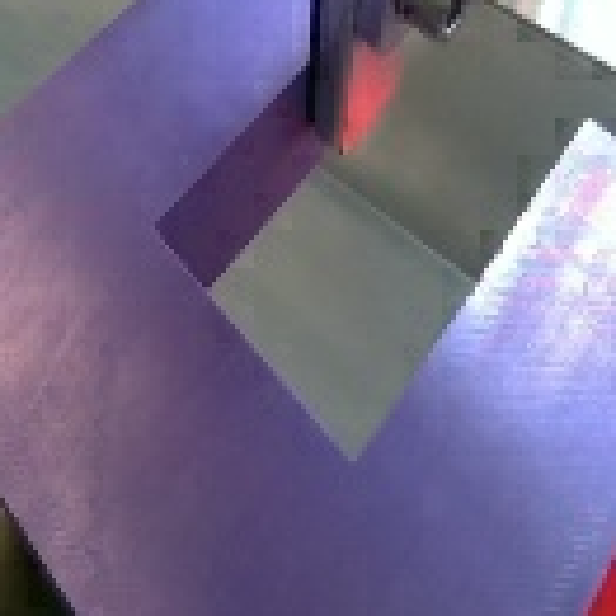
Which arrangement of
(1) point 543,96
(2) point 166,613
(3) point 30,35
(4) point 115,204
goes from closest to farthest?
(2) point 166,613 → (4) point 115,204 → (3) point 30,35 → (1) point 543,96

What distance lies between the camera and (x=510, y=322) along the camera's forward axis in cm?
16.1

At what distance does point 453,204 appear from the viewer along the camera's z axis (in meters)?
0.56

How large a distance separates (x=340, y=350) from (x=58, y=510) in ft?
0.79

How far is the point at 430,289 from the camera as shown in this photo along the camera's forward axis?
1.634 feet

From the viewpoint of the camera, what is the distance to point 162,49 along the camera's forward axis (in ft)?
0.59

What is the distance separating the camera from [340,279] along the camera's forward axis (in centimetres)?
44.1

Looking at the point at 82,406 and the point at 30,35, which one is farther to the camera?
the point at 30,35

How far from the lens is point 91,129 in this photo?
0.17 metres

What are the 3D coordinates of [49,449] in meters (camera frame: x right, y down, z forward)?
(-0.050, 0.021, 0.142)

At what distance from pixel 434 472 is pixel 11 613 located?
99 mm

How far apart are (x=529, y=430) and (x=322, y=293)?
0.862ft

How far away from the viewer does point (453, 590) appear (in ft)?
0.46

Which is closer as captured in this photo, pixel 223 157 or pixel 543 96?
pixel 223 157

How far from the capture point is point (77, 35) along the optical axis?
0.40m

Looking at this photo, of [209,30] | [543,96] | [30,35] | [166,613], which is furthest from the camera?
[543,96]

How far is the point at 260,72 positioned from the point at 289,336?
182 millimetres

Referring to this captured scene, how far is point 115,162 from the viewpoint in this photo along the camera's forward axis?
0.17 m

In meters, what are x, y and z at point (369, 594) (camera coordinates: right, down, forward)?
(0.011, 0.038, 0.139)

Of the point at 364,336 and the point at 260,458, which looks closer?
the point at 260,458

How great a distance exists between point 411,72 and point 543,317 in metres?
0.43

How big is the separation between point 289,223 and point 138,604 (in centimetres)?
34.3

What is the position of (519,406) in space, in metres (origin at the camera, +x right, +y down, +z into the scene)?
(0.042, 0.014, 0.154)
